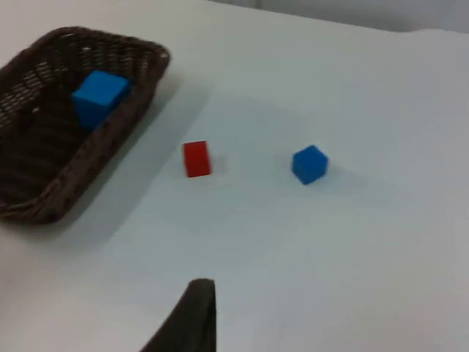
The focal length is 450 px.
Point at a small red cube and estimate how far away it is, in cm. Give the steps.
Position in the image: (196, 158)
Opposite edges: (194, 141), (198, 176)
Size in pixels = sqrt((198 - 194)^2 + (176 - 141)^2) = 35 px
True size: about 4.1 cm
Depth = focal length * true size / size in pixels = 450 * 4.1 / 35 = 52.7 cm
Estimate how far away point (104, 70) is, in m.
0.630
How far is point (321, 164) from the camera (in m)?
0.489
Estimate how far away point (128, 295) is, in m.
0.431
